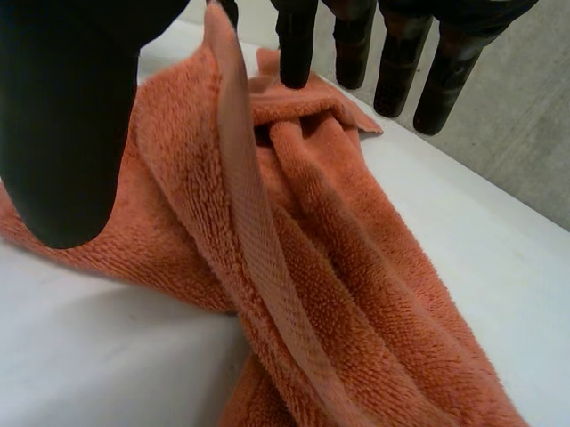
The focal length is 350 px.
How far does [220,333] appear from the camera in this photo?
0.501 ft

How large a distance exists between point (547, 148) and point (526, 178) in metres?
0.05

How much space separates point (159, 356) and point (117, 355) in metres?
0.01

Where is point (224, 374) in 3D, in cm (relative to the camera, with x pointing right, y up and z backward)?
(-2.3, -6.5, -13.9)

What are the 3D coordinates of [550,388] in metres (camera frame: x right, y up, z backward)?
(0.154, -0.102, -0.200)

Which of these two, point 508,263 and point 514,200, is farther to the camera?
point 514,200

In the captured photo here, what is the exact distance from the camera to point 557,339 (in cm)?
24.5

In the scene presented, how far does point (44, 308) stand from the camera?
0.449 ft

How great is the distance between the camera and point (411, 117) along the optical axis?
0.67m

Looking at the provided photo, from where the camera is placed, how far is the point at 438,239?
30.3cm

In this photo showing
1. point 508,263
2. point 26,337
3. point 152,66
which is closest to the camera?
point 26,337

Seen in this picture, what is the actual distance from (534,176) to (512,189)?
0.04 m

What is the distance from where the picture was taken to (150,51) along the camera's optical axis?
0.44 m

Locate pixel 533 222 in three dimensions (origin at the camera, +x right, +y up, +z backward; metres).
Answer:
(0.347, -0.017, -0.481)

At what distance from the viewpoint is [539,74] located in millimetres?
526

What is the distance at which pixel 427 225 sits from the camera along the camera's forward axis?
32.0 cm

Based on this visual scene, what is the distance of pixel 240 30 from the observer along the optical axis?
0.77 m

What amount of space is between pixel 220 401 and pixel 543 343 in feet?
0.74

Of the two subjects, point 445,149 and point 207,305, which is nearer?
point 207,305

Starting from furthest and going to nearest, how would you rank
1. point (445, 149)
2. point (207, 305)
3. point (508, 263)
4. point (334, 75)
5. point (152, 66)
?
point (334, 75) → point (445, 149) → point (152, 66) → point (508, 263) → point (207, 305)

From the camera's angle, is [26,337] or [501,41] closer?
[26,337]

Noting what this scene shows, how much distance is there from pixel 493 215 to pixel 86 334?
1.471ft

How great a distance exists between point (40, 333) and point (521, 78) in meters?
0.67
